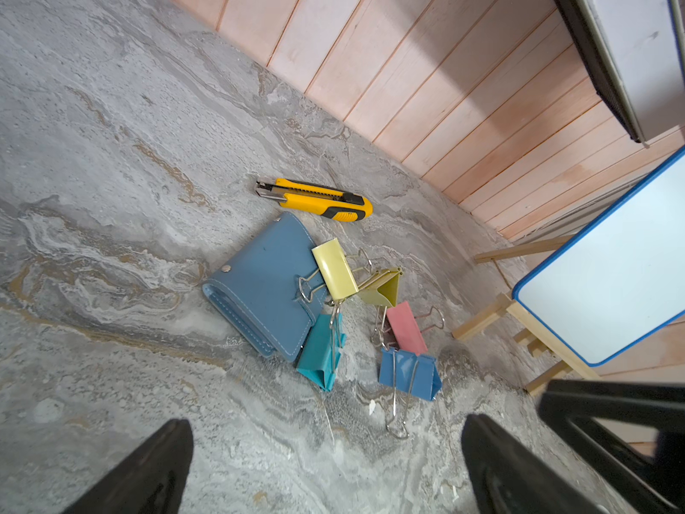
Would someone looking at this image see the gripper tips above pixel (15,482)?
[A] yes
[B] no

A

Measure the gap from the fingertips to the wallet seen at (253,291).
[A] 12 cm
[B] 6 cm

A

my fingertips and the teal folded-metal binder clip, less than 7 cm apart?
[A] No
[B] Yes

A

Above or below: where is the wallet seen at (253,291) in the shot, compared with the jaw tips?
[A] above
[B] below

A

